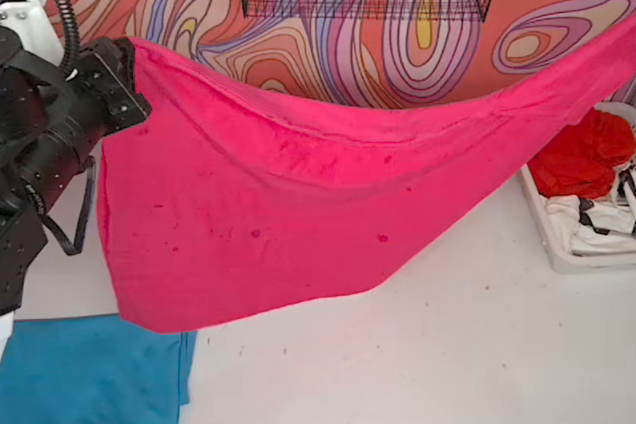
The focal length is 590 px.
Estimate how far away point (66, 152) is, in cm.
41.7
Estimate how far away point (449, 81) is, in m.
1.212
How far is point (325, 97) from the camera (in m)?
1.234
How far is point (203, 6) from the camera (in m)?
1.075
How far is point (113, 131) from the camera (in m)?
0.473
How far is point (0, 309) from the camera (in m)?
0.360
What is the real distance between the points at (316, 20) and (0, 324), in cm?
86.4
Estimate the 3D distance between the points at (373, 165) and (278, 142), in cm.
12.5
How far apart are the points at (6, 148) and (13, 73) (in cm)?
4.7
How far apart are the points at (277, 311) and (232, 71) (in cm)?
51.7
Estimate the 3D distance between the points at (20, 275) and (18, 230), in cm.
3.0
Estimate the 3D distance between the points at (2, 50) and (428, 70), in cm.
94.5
